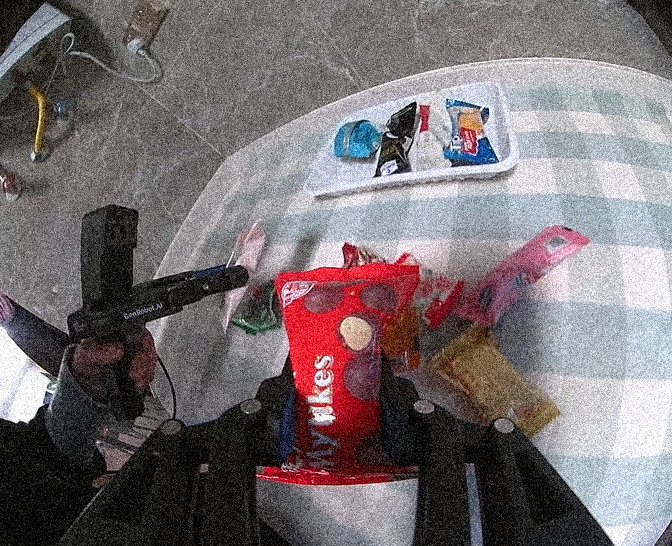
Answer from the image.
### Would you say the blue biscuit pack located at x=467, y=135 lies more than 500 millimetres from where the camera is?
nope

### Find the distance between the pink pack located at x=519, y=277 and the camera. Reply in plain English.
155 millimetres, roughly.

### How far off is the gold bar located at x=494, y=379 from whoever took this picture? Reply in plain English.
135 millimetres from the camera.

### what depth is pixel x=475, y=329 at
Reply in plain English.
Somewhere near 164 millimetres.

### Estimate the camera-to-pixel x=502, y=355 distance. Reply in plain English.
Close to 142 millimetres.

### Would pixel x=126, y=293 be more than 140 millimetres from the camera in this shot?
yep

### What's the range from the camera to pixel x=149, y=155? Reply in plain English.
About 498 millimetres.

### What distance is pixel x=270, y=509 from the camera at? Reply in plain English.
It's roughly 178 millimetres from the lens.

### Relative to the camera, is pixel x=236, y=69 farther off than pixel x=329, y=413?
yep

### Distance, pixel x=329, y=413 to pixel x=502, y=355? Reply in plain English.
Close to 122 millimetres.

